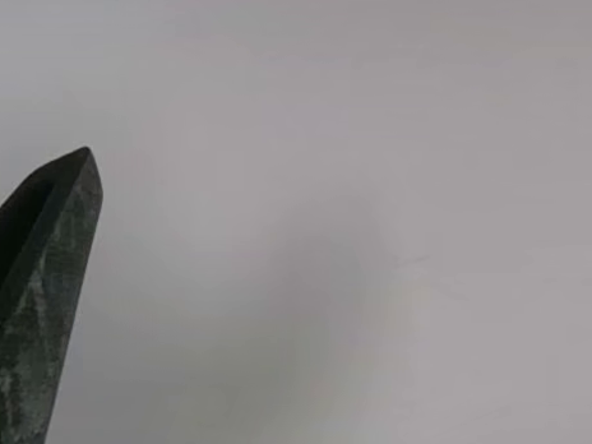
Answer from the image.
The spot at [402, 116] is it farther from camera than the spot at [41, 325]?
yes

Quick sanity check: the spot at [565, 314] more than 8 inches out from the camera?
yes

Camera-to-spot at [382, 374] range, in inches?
roughly 10.9 inches

